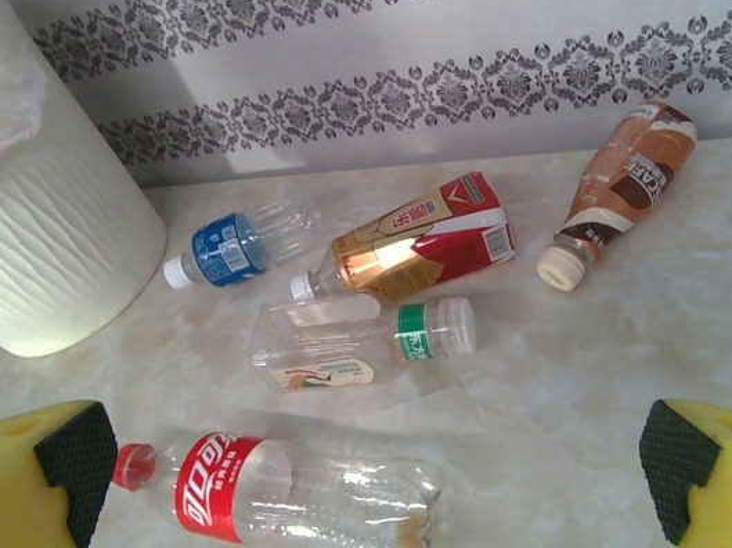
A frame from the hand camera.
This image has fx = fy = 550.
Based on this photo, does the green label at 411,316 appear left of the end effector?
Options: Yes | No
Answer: No
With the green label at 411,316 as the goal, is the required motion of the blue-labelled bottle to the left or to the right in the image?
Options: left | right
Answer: right
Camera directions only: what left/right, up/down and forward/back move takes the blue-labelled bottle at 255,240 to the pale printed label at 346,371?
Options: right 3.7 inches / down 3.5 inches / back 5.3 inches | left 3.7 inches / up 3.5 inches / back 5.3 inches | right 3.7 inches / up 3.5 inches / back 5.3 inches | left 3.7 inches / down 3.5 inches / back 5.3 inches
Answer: right 3.7 inches / down 3.5 inches / back 5.3 inches
